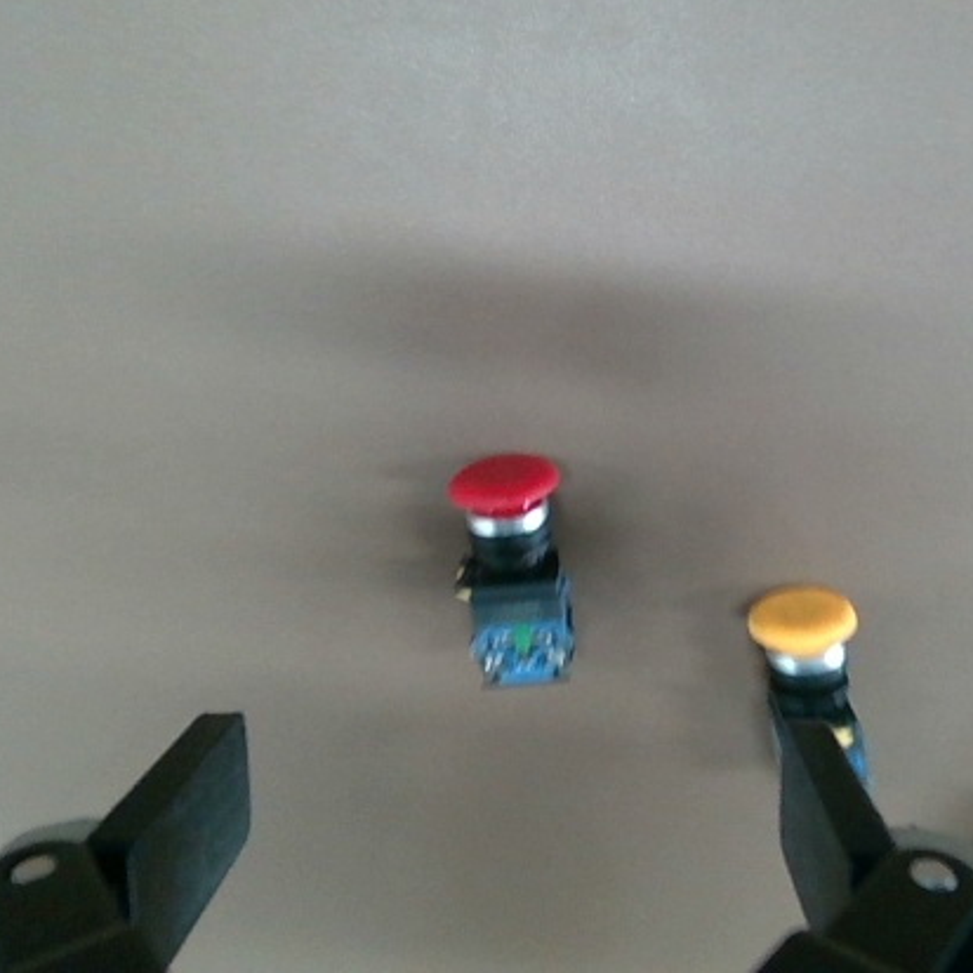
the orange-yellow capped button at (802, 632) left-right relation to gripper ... right
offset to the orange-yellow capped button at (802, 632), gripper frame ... right 3.5 inches, then down 1.5 inches, then forward 6.1 inches
